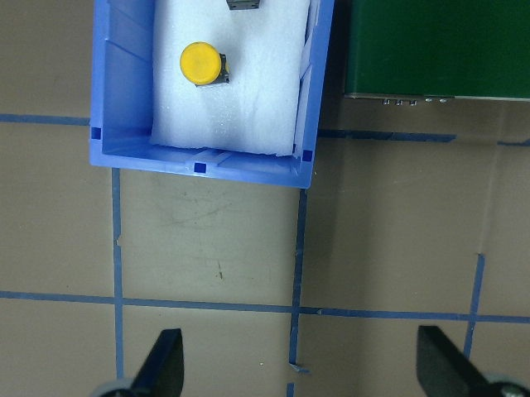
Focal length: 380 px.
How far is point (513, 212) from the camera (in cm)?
49.3
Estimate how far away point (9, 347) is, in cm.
53.7
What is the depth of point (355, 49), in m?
0.394
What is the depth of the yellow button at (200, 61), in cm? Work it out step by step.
Actual span ≈ 3.8 cm
Opposite edges: (200, 42), (200, 84)
Span in pixels = 84 - 42 = 42 px
Depth = focal length · actual span / span in pixels = 380 · 3.8 / 42 = 34.4 cm
